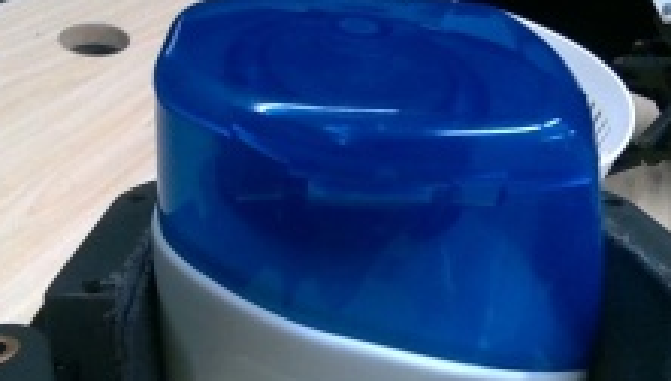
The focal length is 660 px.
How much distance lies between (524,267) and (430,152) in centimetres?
1.7

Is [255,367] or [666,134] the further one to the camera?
[666,134]

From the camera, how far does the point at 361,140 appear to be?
0.06 m

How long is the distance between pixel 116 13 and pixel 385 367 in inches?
19.24

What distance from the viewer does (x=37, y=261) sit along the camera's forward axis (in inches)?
12.14

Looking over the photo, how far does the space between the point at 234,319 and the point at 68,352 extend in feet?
0.06

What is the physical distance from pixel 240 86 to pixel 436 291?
1.17 inches

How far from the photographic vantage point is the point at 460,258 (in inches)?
2.69

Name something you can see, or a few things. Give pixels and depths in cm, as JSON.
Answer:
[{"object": "blue cap", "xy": [370, 167], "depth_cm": 6.4}]

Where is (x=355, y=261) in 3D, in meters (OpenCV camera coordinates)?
(0.002, 0.007, 0.067)

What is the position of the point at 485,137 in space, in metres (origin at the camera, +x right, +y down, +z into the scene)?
(0.015, -0.005, 0.065)

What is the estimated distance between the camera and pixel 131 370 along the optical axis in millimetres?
73

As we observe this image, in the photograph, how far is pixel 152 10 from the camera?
51.4cm

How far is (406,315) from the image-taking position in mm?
70

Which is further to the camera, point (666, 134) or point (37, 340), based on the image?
point (666, 134)

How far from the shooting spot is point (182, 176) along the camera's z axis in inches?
2.77

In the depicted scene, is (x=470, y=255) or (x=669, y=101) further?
(x=669, y=101)

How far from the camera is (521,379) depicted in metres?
0.08
